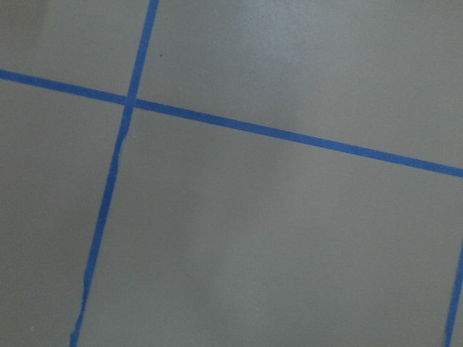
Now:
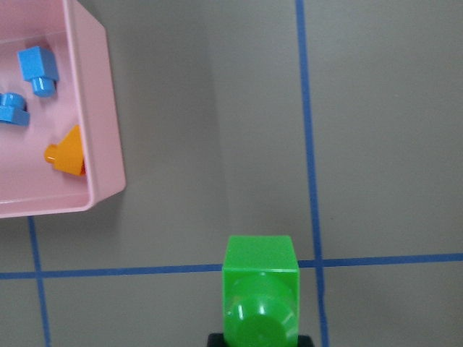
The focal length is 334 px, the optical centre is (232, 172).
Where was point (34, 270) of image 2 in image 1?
out of view
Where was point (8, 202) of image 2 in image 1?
out of view
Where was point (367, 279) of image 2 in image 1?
[178, 134]
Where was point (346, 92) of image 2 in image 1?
out of view
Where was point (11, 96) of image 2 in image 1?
out of view
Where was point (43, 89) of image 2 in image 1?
out of view
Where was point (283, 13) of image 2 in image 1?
out of view
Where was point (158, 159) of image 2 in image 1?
out of view
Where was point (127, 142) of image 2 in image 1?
out of view
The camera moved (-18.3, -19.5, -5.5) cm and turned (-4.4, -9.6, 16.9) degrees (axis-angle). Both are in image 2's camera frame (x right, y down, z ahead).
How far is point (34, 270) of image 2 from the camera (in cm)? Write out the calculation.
In image 1: out of view, so can't triangulate
Depth ≈ 47.7 cm
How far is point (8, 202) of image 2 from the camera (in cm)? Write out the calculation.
In image 1: out of view, so can't triangulate
Depth ≈ 47.3 cm
